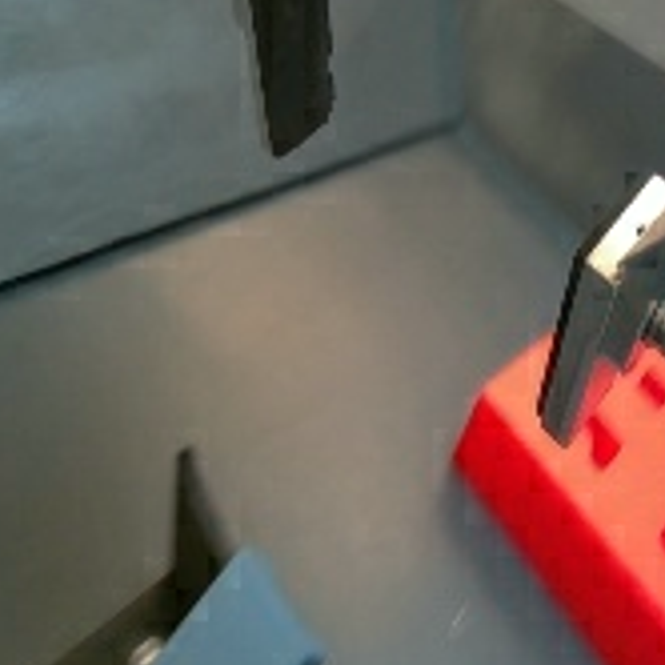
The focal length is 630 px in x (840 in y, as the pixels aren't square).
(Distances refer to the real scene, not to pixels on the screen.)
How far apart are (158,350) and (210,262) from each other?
6.9 centimetres

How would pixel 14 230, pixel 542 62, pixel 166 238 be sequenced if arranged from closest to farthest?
pixel 14 230
pixel 166 238
pixel 542 62

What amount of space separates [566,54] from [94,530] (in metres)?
0.47

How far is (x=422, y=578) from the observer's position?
32.5 centimetres

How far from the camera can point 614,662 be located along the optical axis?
31.1cm

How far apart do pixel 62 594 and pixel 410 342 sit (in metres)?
0.24

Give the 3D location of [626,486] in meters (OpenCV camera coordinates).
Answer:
(0.160, 0.063, 0.324)

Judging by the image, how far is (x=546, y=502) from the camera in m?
0.32

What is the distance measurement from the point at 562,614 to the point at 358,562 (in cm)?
11.7

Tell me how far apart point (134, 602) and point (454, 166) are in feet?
1.32

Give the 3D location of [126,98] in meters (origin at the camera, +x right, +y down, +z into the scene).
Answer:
(-0.129, -0.111, 0.411)

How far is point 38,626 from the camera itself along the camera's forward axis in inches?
10.75

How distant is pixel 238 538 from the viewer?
31.6 centimetres

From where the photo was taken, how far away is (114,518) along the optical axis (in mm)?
308

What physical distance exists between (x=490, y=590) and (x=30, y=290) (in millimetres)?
290

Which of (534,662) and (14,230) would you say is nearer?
(534,662)

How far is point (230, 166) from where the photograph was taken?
17.82 inches

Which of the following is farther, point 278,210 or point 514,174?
point 514,174

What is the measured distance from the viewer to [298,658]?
203 millimetres

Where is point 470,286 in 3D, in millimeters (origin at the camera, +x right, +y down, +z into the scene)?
(107, -26, 474)

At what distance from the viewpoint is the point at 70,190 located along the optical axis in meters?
0.39

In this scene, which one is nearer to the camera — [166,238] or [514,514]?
[514,514]

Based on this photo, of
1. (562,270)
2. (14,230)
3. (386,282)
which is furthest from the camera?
(562,270)
